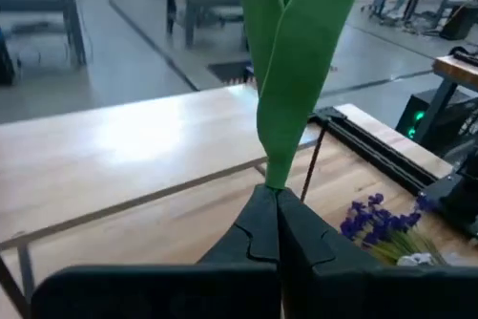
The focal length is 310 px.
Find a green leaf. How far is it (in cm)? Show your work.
Position in the image: (315, 13)
Edges: (269, 63), (323, 83)
Span in pixels = √((323 − 269)² + (83 − 63)²) = 58 px
Real span ≈ 1.8 cm
Depth = focal length × real span / span in pixels = 310 × 1.8 / 58 = 9.6 cm
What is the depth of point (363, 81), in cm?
346.4
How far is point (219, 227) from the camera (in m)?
0.489
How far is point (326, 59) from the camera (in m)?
0.095
